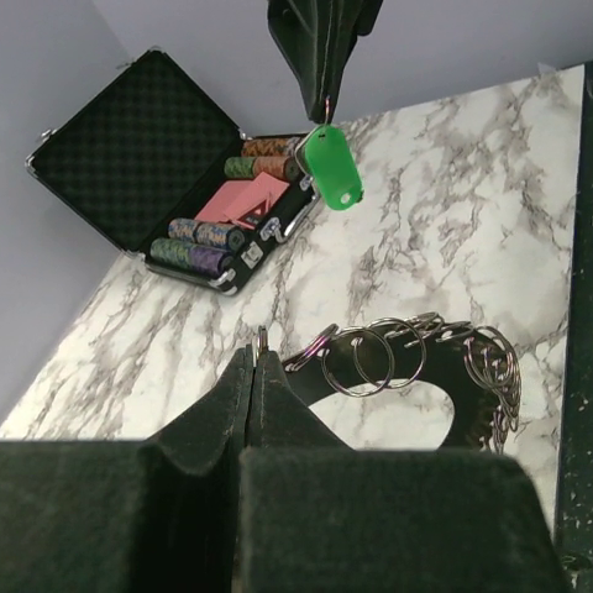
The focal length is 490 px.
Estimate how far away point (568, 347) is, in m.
0.395
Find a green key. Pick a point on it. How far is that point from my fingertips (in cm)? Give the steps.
Where the fingertips would meet: pixel (258, 363), depth ≈ 14.9 cm
Green key: pixel (323, 153), depth ≈ 23.4 cm
Ahead = object depth − fingertip depth = 23.4 − 14.9 = 8.5 cm
Right of the fingertips ≈ 2.8 cm
Down from the fingertips ≈ -9.1 cm
Distance = √(ahead² + right² + down²) = √(8.5² + 2.8² + (-9.1)²) = 12.8 cm
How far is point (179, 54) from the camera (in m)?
0.865
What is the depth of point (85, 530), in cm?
3.1
